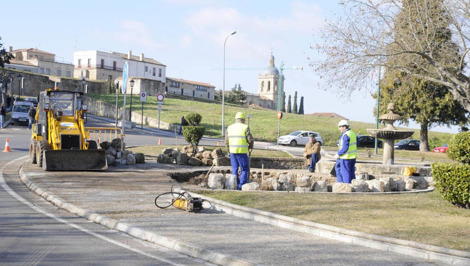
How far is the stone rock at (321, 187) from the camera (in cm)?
1218.8
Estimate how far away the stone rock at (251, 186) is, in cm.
1156.2
